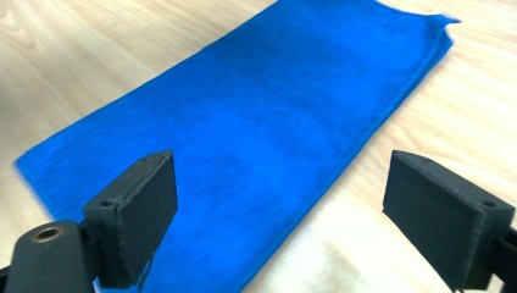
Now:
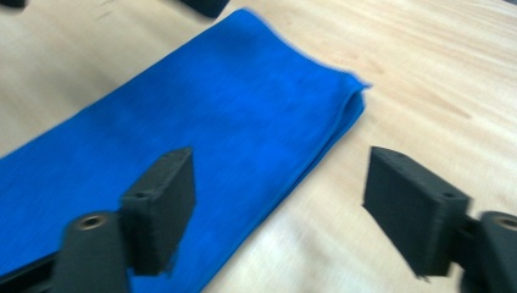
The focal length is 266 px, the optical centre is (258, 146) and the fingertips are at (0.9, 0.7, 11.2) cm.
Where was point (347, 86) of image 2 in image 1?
[435, 26]
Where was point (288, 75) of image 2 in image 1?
[374, 23]
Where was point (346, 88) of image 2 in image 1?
[434, 29]
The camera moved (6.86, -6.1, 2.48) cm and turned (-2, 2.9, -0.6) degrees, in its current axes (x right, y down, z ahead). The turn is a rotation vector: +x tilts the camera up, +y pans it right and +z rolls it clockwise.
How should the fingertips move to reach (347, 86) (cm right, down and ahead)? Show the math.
In image 1: (435, 26)
Lens distortion: small
With the camera's turn undone = (435, 26) rotated by (2, -2.9, 0.6) degrees = (420, 20)
Disparity in x = 420 - 347 = 73 px
Pixels from centre = 420 - 258 = 162 px
Depth = (focal length * move right - pixels from centre * move ahead) / disparity = (266 * 6.86 - 162 * 2.48) / 73 = (1824.76 - 401.76) / 73 = 1423 / 73 = 19.5 cm
Right of the camera = (x - centre x) * depth / focal length = (347 - 258) * 19.5 / 266 = 6.5 cm
Down from the camera = (y - centre y) * depth / focal length = (86 - 146) * 19.5 / 266 = -4.4 cm
From the fingertips = (right, down, depth) - fingertips = (6.5, -4.4, 19.5) - (0.9, 0.7, 11.2) = (5.6, -5.1, 8.3) cm
Is that point where the fingertips would close? no
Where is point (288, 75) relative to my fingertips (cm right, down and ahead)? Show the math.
In image 1: (374, 23)
Lens distortion: small
With the camera's turn undone = (374, 23) rotated by (2, -2.9, 0.6) degrees = (361, 15)
Disparity in x = 361 - 288 = 73 px
Pixels from centre = 361 - 258 = 103 px
Depth = (focal length * move right - pixels from centre * move ahead) / disparity = (266 * 6.86 - 103 * 2.48) / 73 = (1824.76 - 255.44) / 73 = 1569.32 / 73 = 21.5 cm
Right of the camera = (x - centre x) * depth / focal length = (288 - 258) * 21.5 / 266 = 2.4 cm
Down from the camera = (y - centre y) * depth / focal length = (75 - 146) * 21.5 / 266 = -5.7 cm
From the fingertips = (right, down, depth) - fingertips = (2.4, -5.7, 21.5) - (0.9, 0.7, 11.2) = (1.5, -6.4, 10.3) cm
Is that point where the fingertips would close? no
